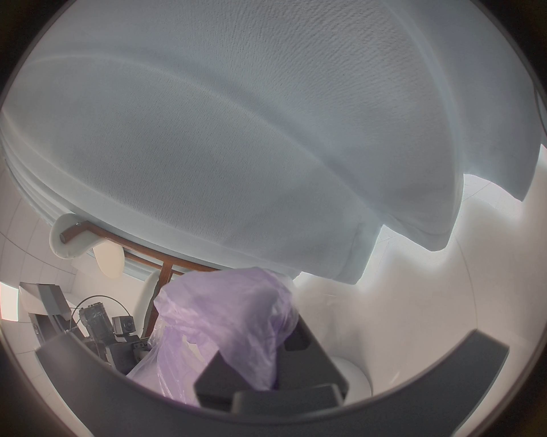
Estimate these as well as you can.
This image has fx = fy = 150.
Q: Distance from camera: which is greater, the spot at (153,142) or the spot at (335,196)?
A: spot at (335,196)
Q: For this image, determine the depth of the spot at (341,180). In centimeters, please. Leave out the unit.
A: 18.0
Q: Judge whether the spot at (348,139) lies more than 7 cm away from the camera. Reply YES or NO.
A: YES
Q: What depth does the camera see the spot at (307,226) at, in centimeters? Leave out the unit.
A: 18.1
